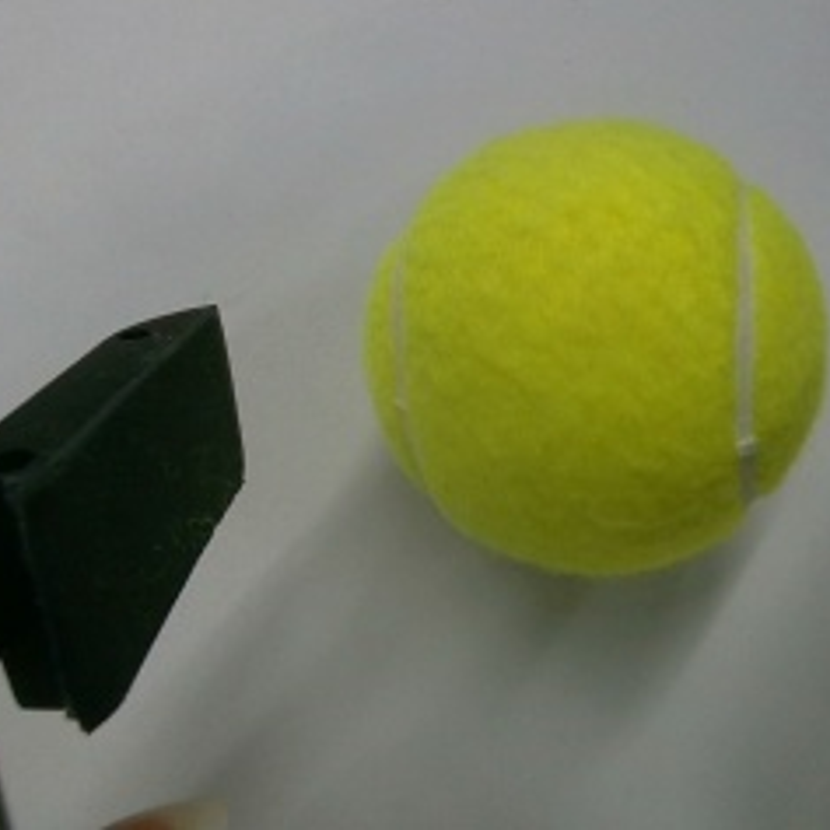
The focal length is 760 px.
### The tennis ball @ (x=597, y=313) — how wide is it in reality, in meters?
0.057 meters

